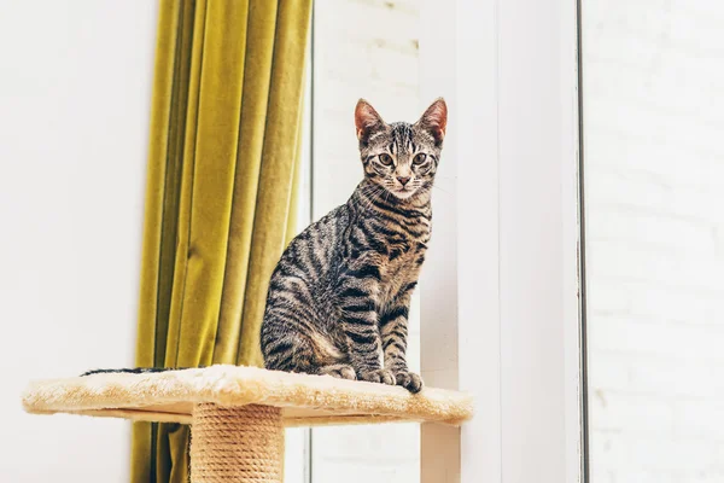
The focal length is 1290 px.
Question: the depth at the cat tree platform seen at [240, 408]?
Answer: 125 cm

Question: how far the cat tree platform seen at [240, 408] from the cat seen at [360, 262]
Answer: 20 cm

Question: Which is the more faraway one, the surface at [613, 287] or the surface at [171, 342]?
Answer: the surface at [171, 342]

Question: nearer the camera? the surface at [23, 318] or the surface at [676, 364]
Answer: the surface at [676, 364]

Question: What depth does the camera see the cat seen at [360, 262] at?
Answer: 134 cm

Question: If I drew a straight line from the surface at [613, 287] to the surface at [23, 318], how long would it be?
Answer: 77 cm

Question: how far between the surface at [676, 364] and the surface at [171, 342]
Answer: 68 cm

